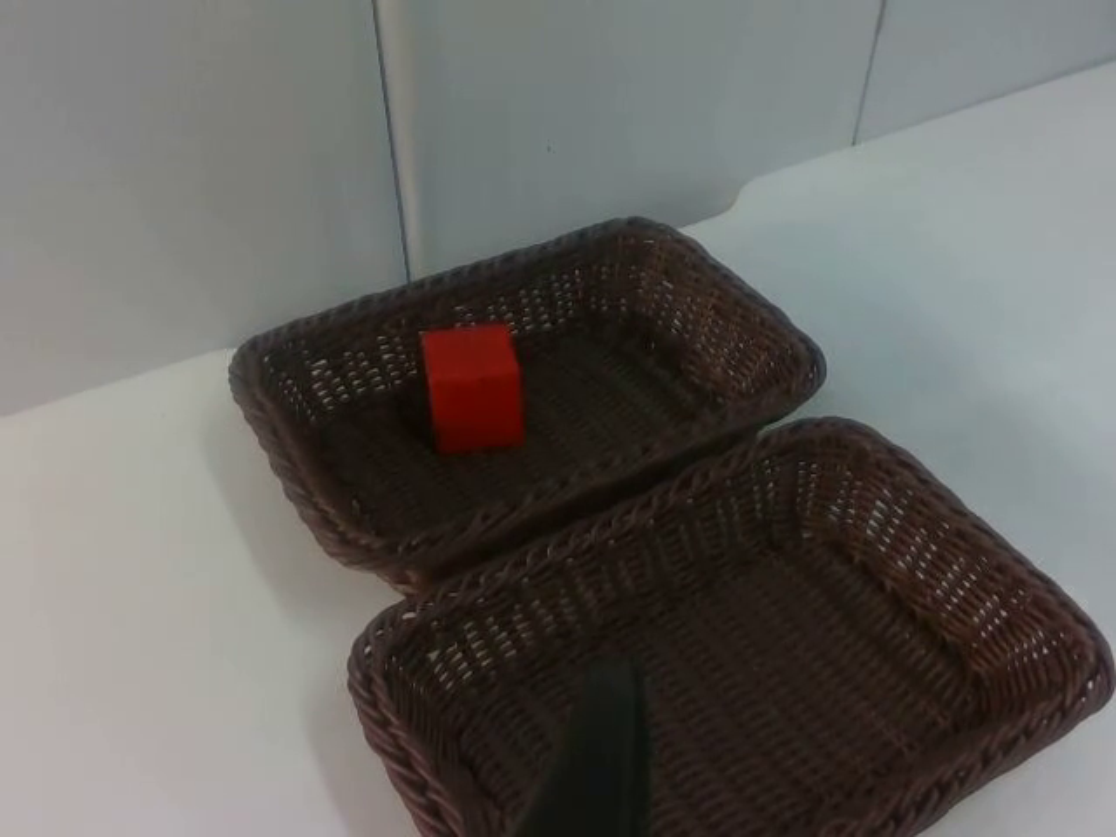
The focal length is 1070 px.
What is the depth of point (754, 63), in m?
0.771
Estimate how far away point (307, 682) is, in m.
0.515
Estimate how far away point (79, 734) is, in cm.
49.5
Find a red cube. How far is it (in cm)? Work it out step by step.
Pixel: (473, 386)
Endpoints: (467, 327), (482, 448)
Size in pixels = √((482 − 467)² + (448 − 327)²) = 122 px
Real size ≈ 6.8 cm
Depth = focal length × real size ÷ size in pixels = 1070 × 6.8 ÷ 122 = 59.6 cm
